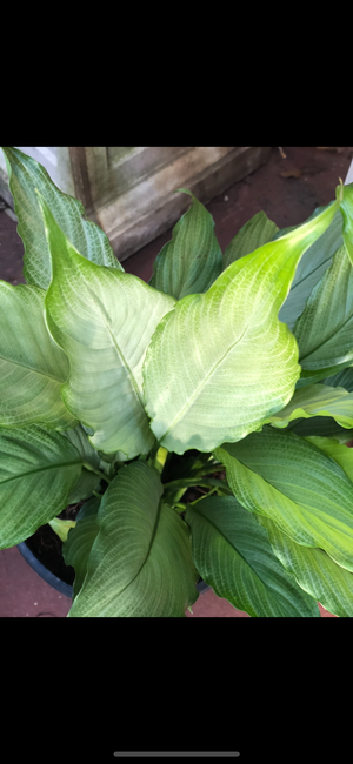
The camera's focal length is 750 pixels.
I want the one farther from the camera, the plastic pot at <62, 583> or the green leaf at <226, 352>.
The plastic pot.
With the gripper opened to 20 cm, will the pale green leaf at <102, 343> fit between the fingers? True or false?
True.
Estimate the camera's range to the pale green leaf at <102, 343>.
About 64.5 cm.
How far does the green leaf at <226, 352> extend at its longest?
About 24.7 cm.
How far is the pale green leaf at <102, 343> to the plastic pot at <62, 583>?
About 43.4 cm.
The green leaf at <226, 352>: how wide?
About 12.3 cm.
